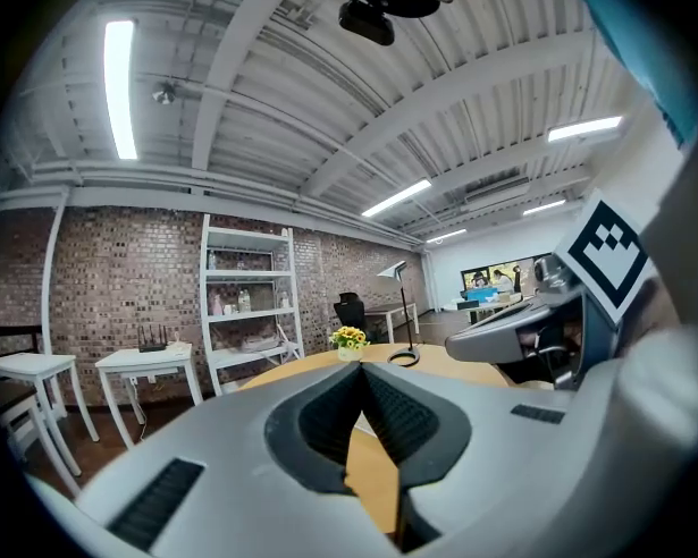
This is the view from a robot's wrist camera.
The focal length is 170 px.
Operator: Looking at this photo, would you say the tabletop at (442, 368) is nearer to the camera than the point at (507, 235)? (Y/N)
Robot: Y.
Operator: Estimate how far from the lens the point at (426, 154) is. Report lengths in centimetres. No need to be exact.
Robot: 215cm.
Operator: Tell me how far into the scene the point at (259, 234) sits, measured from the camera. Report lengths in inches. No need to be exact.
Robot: 71in.
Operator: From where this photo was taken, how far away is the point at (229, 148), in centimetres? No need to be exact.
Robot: 159cm.
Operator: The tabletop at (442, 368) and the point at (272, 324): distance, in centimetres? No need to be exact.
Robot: 235cm.
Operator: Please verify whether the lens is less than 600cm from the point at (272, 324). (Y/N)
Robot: Y.
